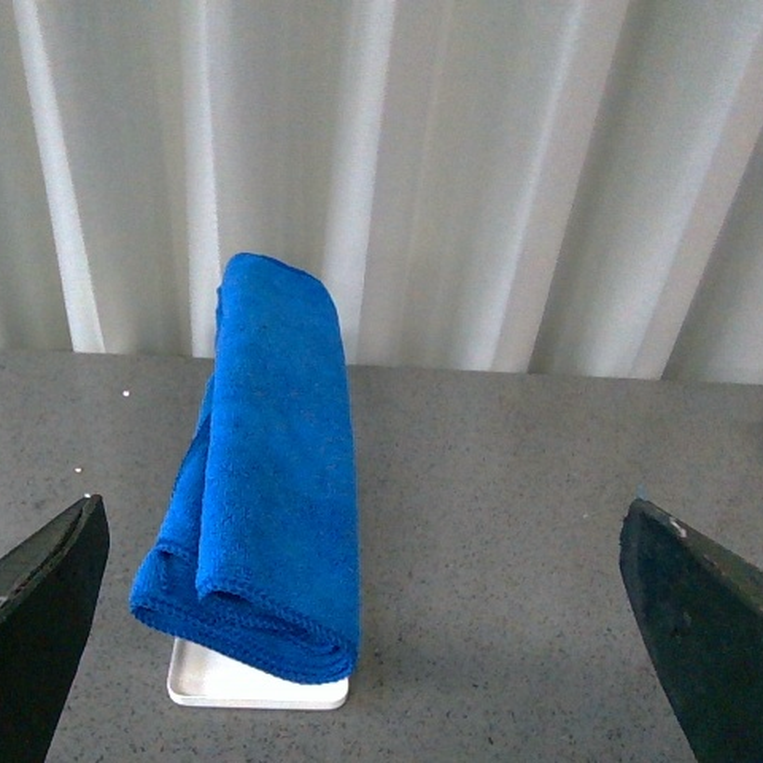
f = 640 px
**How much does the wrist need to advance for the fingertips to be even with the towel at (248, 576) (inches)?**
Close to 4.6 in.

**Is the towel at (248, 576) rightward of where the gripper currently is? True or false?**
False

